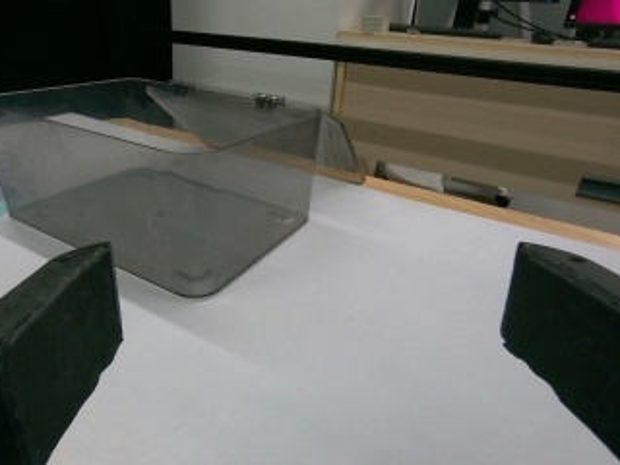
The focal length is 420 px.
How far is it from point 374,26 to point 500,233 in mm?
1179

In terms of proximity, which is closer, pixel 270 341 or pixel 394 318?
pixel 270 341

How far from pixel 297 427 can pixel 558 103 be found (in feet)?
4.409

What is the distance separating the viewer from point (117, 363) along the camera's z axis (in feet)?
0.701

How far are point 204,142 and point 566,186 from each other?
1.262 metres

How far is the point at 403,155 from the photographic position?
1505mm

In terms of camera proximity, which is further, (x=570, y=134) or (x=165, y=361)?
(x=570, y=134)

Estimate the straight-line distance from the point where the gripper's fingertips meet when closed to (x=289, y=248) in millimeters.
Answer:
227

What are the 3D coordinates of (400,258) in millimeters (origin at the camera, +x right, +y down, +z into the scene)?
(70, 21, 342)

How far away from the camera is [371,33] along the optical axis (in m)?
1.379

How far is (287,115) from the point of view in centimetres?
37.1

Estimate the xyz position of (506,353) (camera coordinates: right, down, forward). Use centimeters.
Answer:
(11.3, 7.0, 25.5)

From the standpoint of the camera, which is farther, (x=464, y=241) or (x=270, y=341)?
(x=464, y=241)

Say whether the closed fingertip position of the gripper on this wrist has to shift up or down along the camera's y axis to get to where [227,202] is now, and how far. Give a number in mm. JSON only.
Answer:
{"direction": "up", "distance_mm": 25}

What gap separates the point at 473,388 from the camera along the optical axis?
0.228m

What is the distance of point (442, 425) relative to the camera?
0.671 feet

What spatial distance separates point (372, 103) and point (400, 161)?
0.734ft

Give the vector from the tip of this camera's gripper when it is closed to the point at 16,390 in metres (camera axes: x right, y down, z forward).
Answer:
(-0.039, 0.016, -0.058)

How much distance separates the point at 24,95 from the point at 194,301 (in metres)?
0.238

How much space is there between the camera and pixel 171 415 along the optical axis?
190 millimetres

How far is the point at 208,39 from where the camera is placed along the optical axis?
1.303 m

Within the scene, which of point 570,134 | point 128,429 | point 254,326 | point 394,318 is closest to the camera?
point 128,429

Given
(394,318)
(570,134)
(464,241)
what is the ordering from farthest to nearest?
(570,134) → (464,241) → (394,318)

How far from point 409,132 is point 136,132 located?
116.2cm

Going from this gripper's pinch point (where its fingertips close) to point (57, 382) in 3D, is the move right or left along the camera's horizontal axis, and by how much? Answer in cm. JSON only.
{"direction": "left", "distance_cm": 4.0}

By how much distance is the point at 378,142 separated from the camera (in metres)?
1.523

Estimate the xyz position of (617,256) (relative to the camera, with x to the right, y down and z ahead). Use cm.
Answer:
(26.2, 2.1, 38.5)
